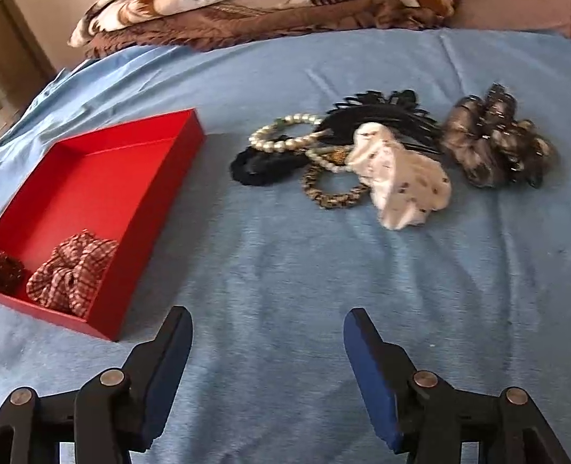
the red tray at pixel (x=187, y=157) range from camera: 30.1 centimeters
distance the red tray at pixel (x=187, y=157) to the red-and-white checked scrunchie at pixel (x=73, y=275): 15.7 centimeters
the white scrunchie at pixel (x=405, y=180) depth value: 18.3 centimeters
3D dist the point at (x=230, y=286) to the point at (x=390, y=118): 17.8 centimeters
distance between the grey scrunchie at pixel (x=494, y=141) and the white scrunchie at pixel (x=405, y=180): 8.3 centimeters
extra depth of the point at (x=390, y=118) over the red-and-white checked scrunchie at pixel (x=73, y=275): 4.3 centimeters
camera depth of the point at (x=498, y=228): 19.4 centimeters
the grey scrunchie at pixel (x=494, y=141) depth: 19.0 centimeters
